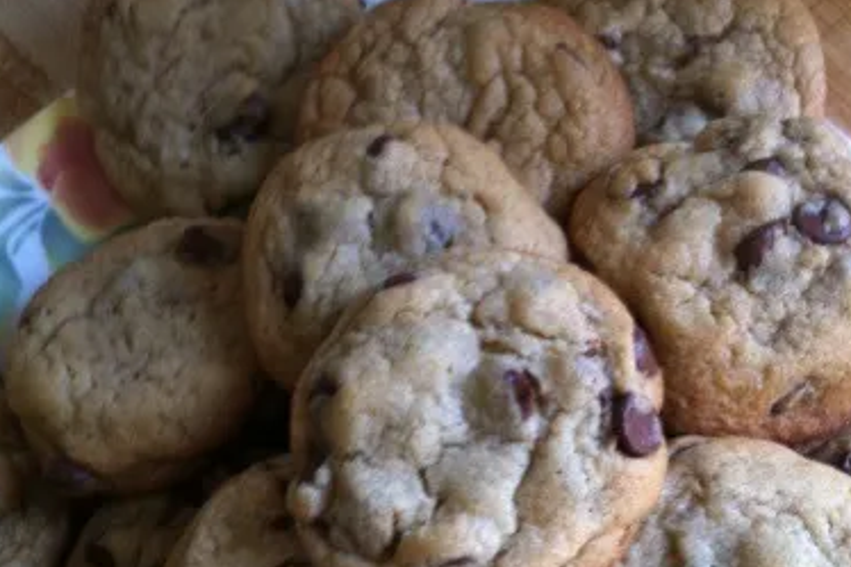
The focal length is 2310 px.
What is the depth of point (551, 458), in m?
0.423
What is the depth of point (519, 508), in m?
0.422
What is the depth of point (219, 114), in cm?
50.0
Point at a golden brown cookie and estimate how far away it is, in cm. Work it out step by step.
Pixel: (481, 85)
Opposite edges: (331, 53), (631, 119)
Apparent size = √((631 − 331)² + (119 − 53)²) = 307 px
Actual size ≈ 6.5 cm
Depth = focal length × actual size / apparent size = 2310 × 6.5 / 307 = 48.9 cm
